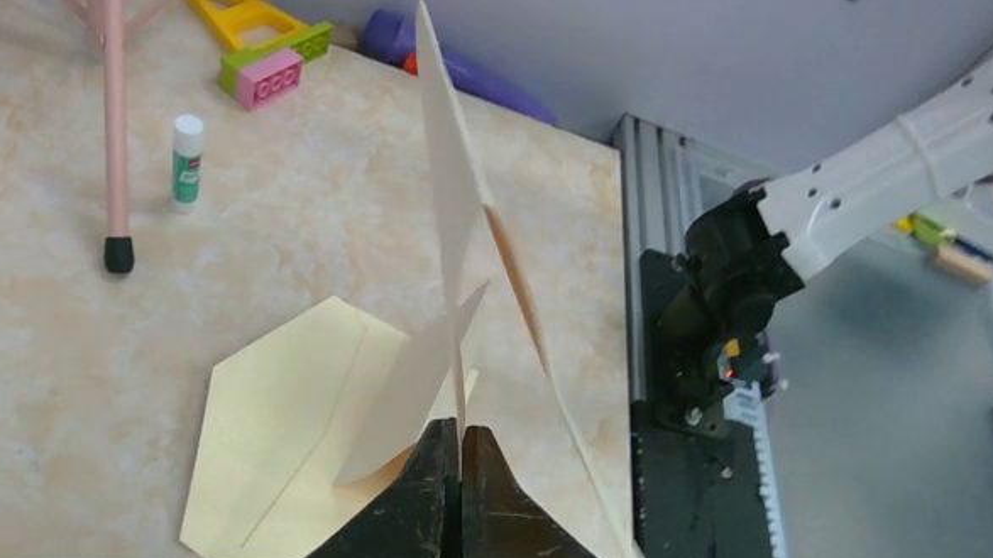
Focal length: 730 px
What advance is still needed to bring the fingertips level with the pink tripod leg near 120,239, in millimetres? Still 302 mm.
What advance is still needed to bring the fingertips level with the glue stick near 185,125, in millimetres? Still 362 mm.
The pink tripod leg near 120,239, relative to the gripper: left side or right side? Left, as far as I can tell.
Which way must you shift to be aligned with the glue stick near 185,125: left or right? The glue stick near 185,125? left.
